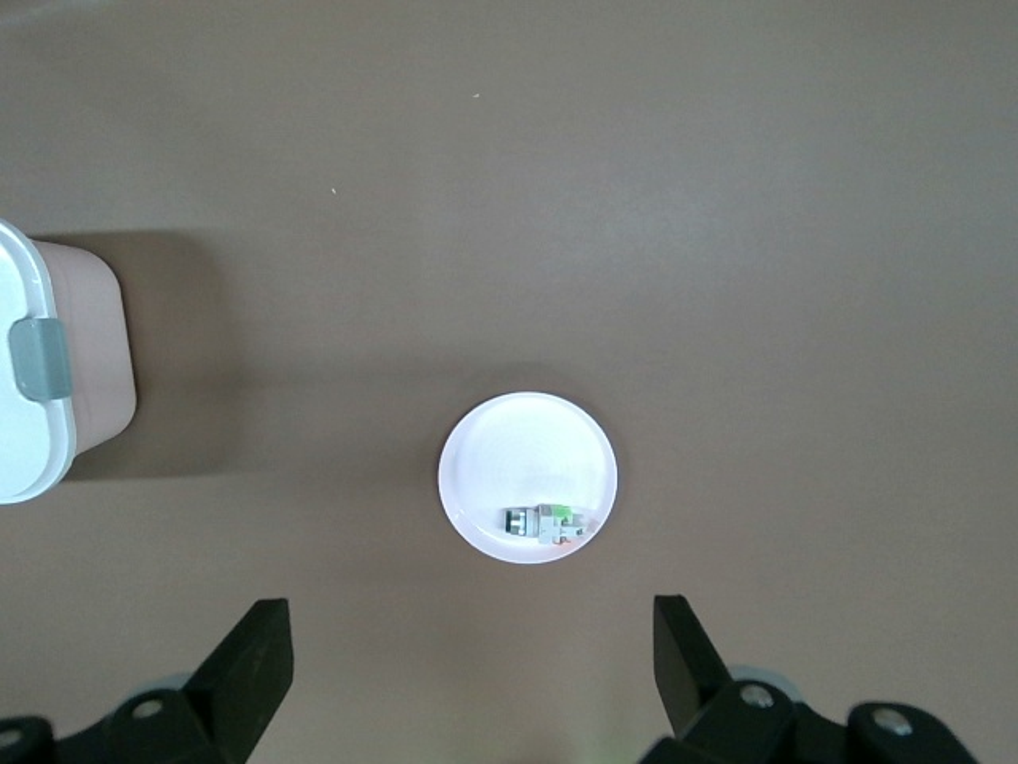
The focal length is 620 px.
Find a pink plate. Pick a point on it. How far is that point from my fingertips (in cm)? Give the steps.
Where the fingertips would meet: pixel (471, 608), depth ≈ 16.4 cm
Pink plate: pixel (525, 452), depth ≈ 64.4 cm
Forward = object depth - fingertip depth = 64.4 - 16.4 = 48.0 cm
Right of the fingertips ≈ 2.5 cm
Down from the fingertips ≈ 1.1 cm
Total distance = √(forward² + right² + down²) = √(48.0² + 2.5² + 1.1²) = 48.1 cm
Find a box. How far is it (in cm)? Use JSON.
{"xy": [40, 398], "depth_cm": 48.5}
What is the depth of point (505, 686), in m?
0.693
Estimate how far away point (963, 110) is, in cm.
58.5
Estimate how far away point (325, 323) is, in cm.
63.1
